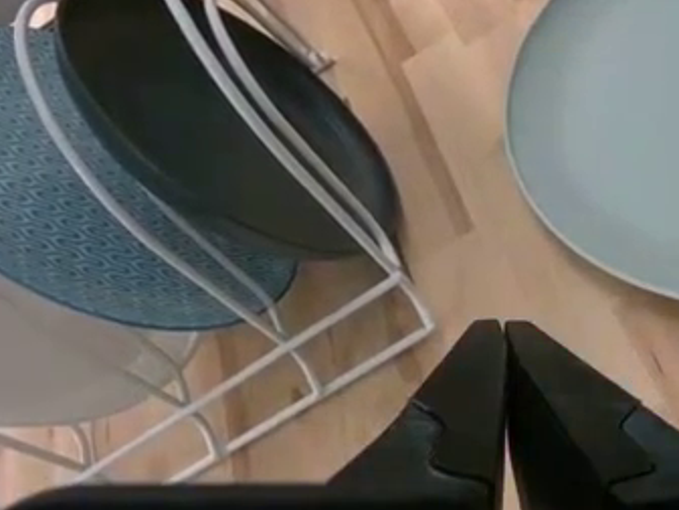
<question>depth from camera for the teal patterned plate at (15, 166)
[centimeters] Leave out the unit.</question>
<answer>32.9</answer>
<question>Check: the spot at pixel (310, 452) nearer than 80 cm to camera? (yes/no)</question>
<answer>Yes.</answer>
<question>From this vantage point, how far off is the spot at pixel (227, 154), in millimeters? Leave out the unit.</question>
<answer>312</answer>
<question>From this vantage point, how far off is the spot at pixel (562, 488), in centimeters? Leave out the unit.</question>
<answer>7.0</answer>
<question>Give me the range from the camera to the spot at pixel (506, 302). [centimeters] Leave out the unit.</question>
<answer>32.5</answer>
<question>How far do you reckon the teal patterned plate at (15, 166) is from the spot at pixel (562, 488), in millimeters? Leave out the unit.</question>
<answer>319</answer>
